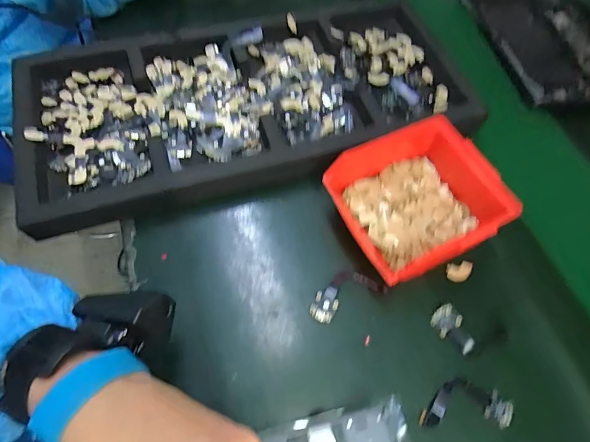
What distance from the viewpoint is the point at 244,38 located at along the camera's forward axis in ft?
1.486

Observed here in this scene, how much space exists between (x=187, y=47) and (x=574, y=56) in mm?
516

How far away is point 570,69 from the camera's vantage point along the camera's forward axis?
1.715 ft

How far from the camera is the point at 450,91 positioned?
453 millimetres

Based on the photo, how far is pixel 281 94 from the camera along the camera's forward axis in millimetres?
445

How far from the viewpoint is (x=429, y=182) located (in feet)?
1.306

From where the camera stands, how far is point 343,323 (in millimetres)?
345

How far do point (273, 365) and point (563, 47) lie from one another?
576mm

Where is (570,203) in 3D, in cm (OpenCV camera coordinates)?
(32.7, -2.1, 46.2)

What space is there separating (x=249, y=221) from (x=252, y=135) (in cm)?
9.9

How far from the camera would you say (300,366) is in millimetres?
328

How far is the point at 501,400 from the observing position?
32.0 cm

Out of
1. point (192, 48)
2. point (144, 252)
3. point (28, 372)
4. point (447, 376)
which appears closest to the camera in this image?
point (28, 372)

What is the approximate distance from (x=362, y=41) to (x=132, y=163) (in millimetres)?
314

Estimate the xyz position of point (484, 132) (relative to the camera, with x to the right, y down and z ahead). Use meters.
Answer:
(0.235, -0.111, 0.484)

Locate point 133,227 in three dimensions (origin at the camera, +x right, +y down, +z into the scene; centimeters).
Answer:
(-15.4, 0.6, 37.4)

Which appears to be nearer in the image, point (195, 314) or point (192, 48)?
point (195, 314)

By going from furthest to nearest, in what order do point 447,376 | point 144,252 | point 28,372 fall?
point 144,252 → point 447,376 → point 28,372

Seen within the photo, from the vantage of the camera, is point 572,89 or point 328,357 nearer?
point 328,357

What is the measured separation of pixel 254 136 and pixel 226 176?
70 mm

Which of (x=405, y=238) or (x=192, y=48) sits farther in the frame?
(x=192, y=48)

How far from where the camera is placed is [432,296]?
0.362 m

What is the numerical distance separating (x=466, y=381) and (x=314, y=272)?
157 mm
